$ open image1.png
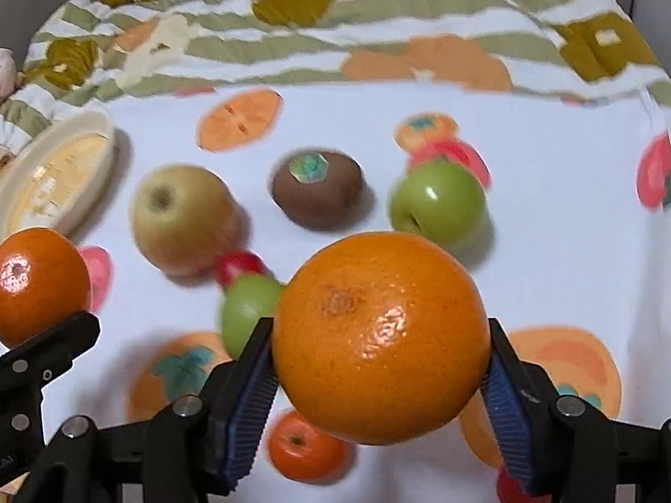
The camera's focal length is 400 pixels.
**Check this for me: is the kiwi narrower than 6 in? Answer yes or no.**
yes

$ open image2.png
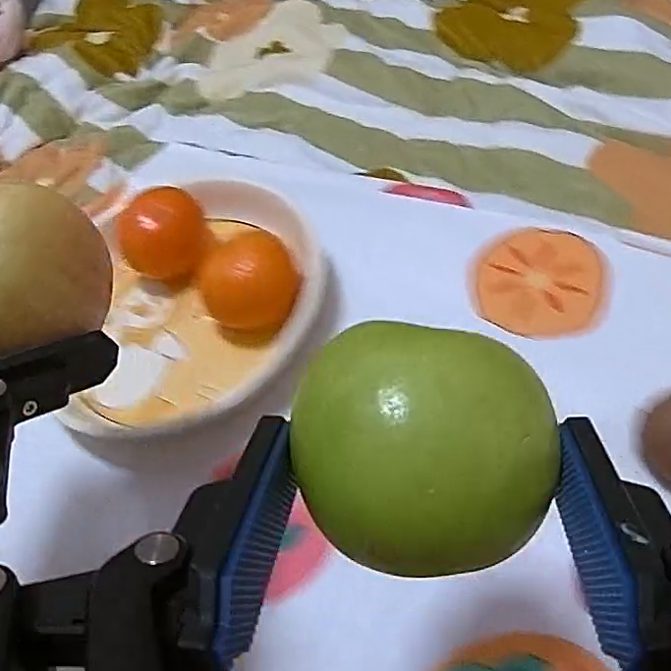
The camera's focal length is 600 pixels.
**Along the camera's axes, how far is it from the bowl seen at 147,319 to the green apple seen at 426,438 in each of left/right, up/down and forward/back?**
right: 6.8 in; down: 0.0 in; back: 10.1 in

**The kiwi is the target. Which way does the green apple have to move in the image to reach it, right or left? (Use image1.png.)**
left

